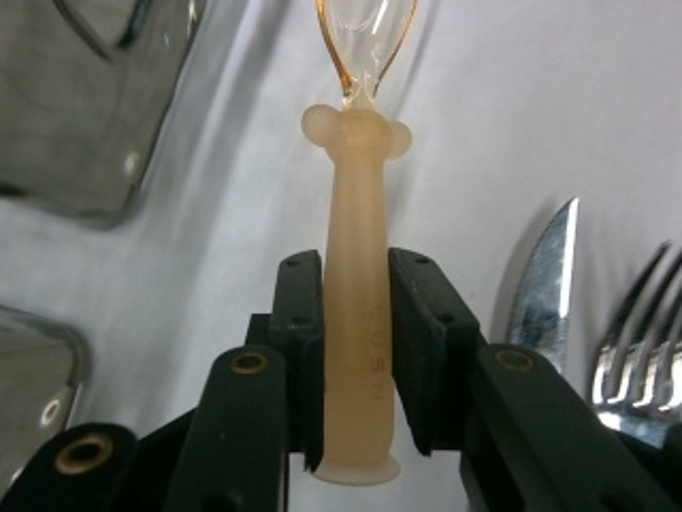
From the camera's viewpoint, the closer of the small spoon at (x=354, y=161) and the point at (x=1, y=205) is the small spoon at (x=354, y=161).
In the real scene, the point at (x=529, y=400) and the small spoon at (x=354, y=161) are separated by 2.0 in, point to point.
The estimated distance from the point at (x=497, y=252) to the point at (x=154, y=69) is 4.0 in.
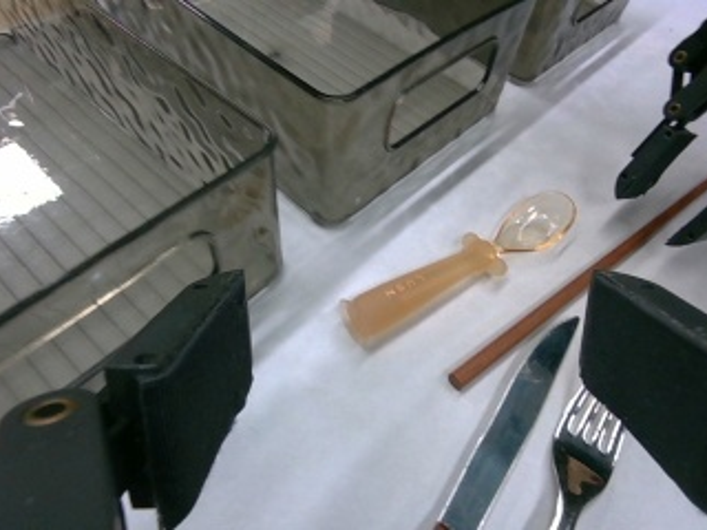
From the camera's viewpoint, the closer of the point at (x=67, y=23) and the knife at (x=511, y=425) is the knife at (x=511, y=425).
In the real scene, the fork at (x=579, y=458) and the knife at (x=511, y=425) are separated by 1.1 in, point to point.
The estimated distance from the point at (x=686, y=316) to the point at (x=323, y=436) is 5.4 in.
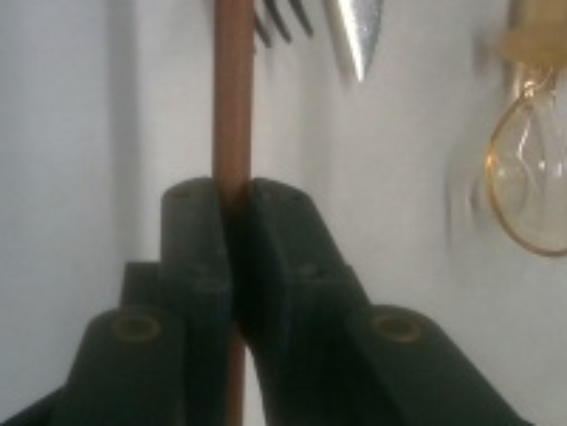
From the camera's viewpoint, the closer of the reddish-brown chopstick at (x=229, y=32) and the point at (x=475, y=359) is the reddish-brown chopstick at (x=229, y=32).
In the real scene, the reddish-brown chopstick at (x=229, y=32) and the point at (x=9, y=12) are separated by 3.6 in, point to point.
The estimated distance from the point at (x=475, y=359) to the point at (x=382, y=246) is 1.6 in.
